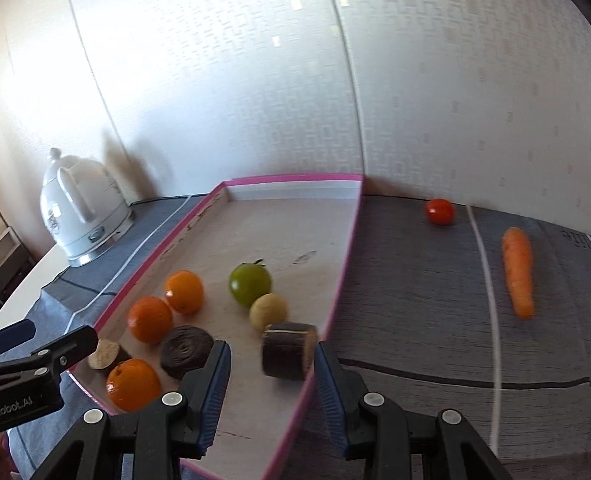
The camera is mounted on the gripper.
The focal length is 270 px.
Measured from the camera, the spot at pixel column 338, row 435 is 6.5 centimeters away.
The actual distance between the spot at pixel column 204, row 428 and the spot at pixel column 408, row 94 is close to 29.2 centimeters.
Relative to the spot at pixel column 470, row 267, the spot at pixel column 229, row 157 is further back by 14.8 centimeters.
